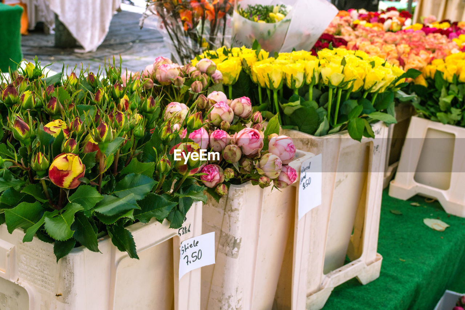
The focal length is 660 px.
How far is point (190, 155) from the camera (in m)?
0.96
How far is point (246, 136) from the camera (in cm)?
107.4
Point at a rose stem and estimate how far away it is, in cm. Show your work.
Pixel: (337, 105)
Endpoints: (335, 125), (340, 88)
Apparent size = √((340 - 335)² + (125 - 88)²) = 37 px
Actual size ≈ 7.7 cm
Depth = focal length × actual size / apparent size = 660 × 7.7 / 37 = 137.4 cm
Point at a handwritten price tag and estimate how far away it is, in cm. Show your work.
Pixel: (310, 185)
Endpoints: (299, 219), (314, 156)
Apparent size = √((314 - 299)² + (219 - 156)²) = 65 px
Actual size ≈ 12.5 cm
Depth = focal length × actual size / apparent size = 660 × 12.5 / 65 = 126.9 cm
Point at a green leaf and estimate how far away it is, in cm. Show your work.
Pixel: (116, 204)
Endpoints: (93, 209), (136, 199)
Apparent size = √((136 - 93)² + (209 - 199)²) = 44 px
Actual size ≈ 6.0 cm
Depth = focal length × actual size / apparent size = 660 × 6.0 / 44 = 90.0 cm
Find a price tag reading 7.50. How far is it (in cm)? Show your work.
Pixel: (197, 253)
Endpoints: (179, 270), (214, 235)
Apparent size = √((214 - 179)² + (270 - 235)²) = 49 px
Actual size ≈ 8.2 cm
Depth = focal length × actual size / apparent size = 660 × 8.2 / 49 = 110.4 cm
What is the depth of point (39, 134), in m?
0.90
